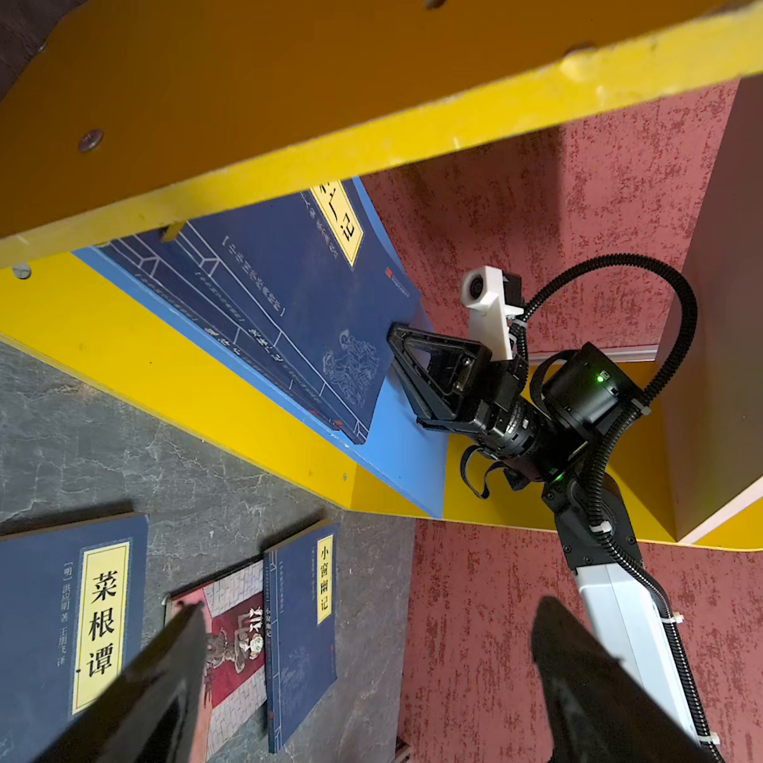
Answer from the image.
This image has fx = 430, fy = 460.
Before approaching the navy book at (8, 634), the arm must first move 19.8cm to the left and 13.6cm down.
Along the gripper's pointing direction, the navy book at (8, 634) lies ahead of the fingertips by 9.3cm.
